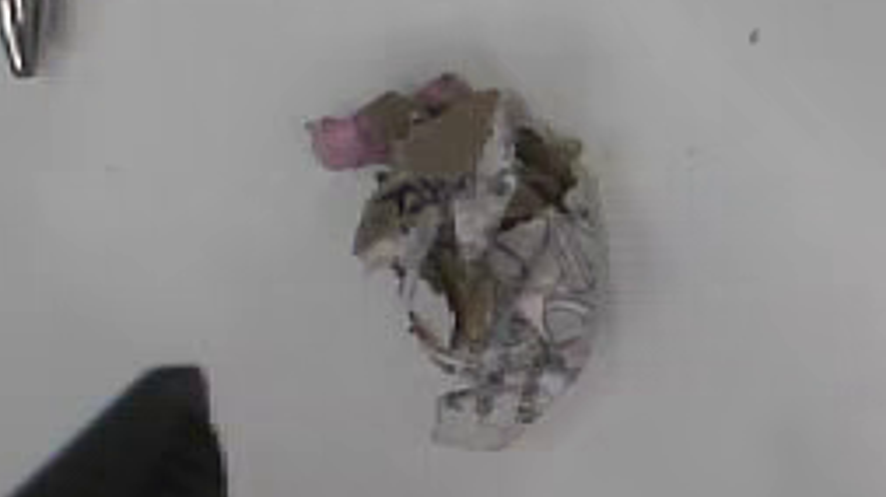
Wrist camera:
How wide must the gripper open to fit around the crumpled paper ball at column 481, row 257, in cm?
It's about 3.5 cm across.

What is the depth value of the crumpled paper ball at column 481, row 257, in cm?
26.7 cm from the camera.

How long would the crumpled paper ball at column 481, row 257 be if I held it up to a ruler, in cm?
I'd guess 5.4 cm.

